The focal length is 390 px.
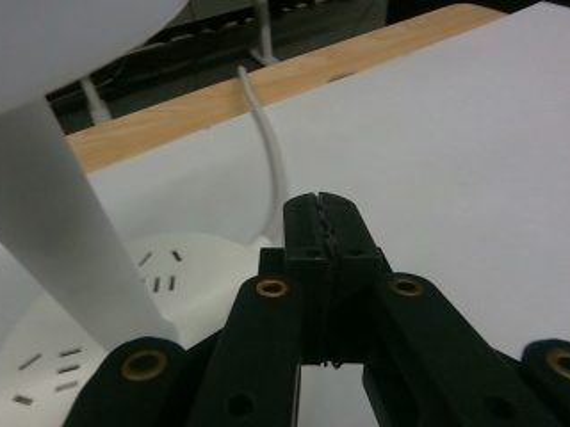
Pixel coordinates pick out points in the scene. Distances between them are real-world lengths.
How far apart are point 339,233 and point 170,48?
87.44 inches

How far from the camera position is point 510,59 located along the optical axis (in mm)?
338

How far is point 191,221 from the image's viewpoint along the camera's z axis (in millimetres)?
227

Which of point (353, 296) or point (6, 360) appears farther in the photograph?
point (6, 360)

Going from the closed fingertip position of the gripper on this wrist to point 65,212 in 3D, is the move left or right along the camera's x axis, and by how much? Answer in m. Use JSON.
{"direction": "left", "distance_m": 0.057}

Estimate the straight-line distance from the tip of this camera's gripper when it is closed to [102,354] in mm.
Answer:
90

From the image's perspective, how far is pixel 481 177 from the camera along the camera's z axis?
0.777 feet

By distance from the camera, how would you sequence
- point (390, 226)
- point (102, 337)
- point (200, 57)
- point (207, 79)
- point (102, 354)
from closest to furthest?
point (102, 337) → point (102, 354) → point (390, 226) → point (207, 79) → point (200, 57)

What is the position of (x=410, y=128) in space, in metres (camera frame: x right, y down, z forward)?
(0.089, -0.060, 0.276)

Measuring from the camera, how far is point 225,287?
157 millimetres

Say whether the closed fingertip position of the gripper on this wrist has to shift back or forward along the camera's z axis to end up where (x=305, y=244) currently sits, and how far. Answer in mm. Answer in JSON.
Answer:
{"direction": "back", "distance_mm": 33}

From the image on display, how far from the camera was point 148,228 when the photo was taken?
22.6cm

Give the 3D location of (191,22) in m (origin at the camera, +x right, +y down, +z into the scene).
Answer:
(-0.419, -0.859, 1.721)

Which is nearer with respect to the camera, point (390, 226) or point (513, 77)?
point (390, 226)

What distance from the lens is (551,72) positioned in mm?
318

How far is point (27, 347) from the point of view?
0.468 feet

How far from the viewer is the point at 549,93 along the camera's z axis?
0.296 meters

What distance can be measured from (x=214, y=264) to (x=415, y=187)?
13.4 cm

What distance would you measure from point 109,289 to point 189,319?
0.161 feet

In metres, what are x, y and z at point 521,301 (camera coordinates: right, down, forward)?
(0.108, 0.040, 0.177)

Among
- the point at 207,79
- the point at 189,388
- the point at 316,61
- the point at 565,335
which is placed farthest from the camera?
the point at 207,79

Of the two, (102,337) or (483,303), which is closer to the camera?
(102,337)

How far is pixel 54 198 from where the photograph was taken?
0.266 ft

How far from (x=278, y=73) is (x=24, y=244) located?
0.342 metres

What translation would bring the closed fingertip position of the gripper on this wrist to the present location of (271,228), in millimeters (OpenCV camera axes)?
(-16, 1, 102)

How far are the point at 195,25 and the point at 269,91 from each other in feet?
5.382

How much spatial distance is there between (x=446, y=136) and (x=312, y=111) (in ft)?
0.325
